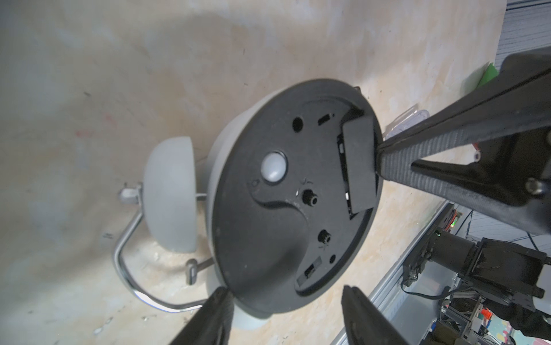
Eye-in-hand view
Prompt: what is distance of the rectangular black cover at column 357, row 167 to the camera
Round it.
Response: 10 cm

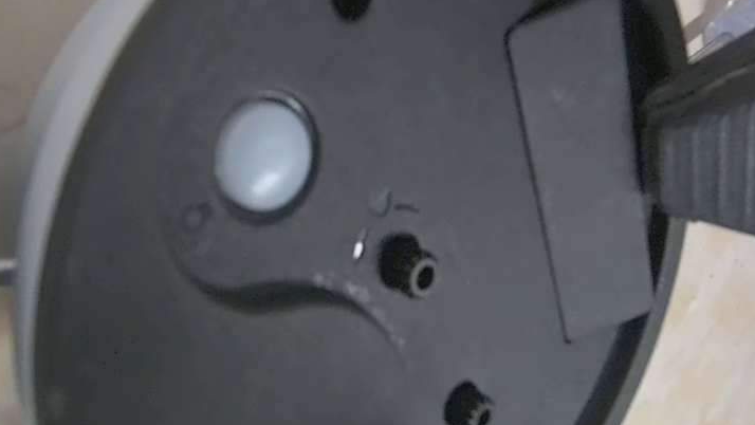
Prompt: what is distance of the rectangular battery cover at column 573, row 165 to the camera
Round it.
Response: 10 cm

